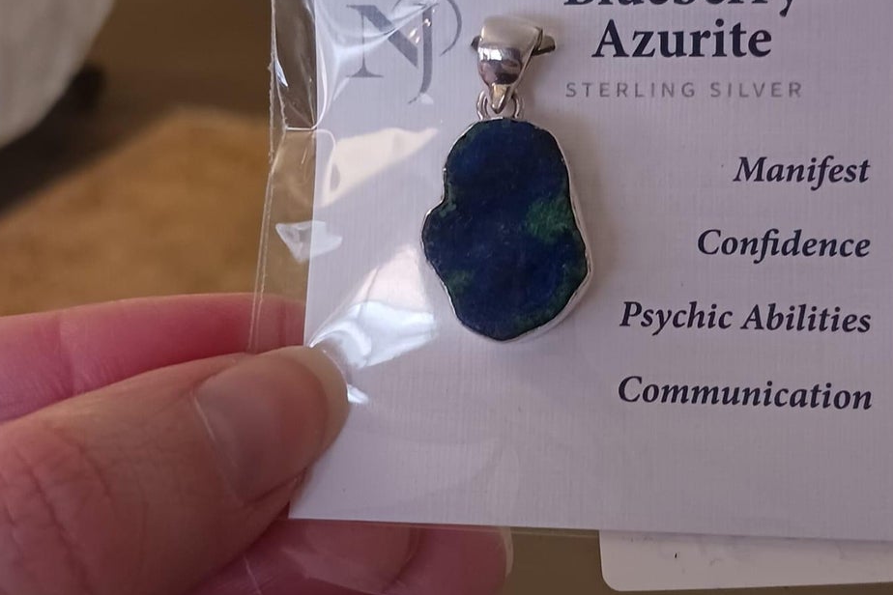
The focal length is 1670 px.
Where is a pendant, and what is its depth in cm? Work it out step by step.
Pixel: (506, 204)
Edges: (504, 17), (506, 341)
Span in the image = sqrt((506 - 504)^2 + (341 - 17)^2) = 324 px
Physical span ≈ 3.7 cm
Depth = focal length * physical span / span in the image = 1670 * 3.7 / 324 = 19.1 cm
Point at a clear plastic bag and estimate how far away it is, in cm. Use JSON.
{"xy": [638, 234], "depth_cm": 19.1}
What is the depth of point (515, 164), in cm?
18.8
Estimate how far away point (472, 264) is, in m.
0.189
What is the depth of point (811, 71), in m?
0.190
